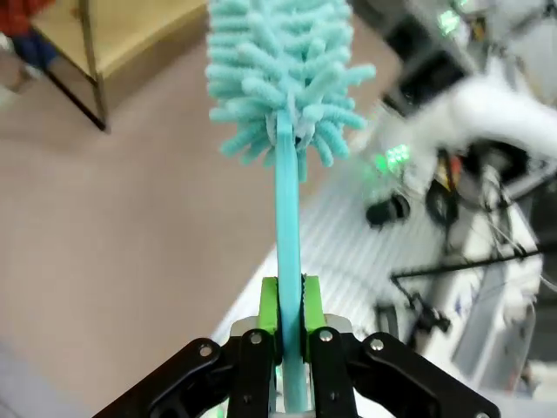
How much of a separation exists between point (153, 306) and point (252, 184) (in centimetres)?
28.7

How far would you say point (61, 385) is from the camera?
1.250 ft

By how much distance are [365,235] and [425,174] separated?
11.71 inches

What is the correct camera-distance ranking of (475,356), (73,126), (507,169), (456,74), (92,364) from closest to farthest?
(92,364), (73,126), (475,356), (456,74), (507,169)

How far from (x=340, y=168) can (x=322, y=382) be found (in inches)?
32.29

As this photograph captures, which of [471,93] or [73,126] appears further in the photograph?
[471,93]

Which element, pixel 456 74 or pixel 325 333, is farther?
pixel 456 74

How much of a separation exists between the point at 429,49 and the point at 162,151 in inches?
68.39

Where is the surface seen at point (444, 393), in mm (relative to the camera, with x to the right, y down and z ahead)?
(47, 51, 71)

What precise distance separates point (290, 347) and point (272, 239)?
18.25 inches

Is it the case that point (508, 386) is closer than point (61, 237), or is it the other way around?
point (61, 237)

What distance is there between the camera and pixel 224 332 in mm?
648

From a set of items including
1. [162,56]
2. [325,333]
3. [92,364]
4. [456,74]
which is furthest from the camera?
[456,74]

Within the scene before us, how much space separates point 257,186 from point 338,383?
53.0 cm

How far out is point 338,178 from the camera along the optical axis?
861 mm

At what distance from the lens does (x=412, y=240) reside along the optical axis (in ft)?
3.036

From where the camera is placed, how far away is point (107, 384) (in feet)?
1.363

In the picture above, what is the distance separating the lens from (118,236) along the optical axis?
482 millimetres

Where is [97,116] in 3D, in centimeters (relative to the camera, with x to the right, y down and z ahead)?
(-33.7, -18.1, 50.2)

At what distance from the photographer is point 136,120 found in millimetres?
530

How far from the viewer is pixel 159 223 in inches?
20.25

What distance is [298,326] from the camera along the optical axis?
0.416 ft

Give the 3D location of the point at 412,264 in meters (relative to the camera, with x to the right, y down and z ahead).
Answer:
(0.406, 0.156, 0.901)
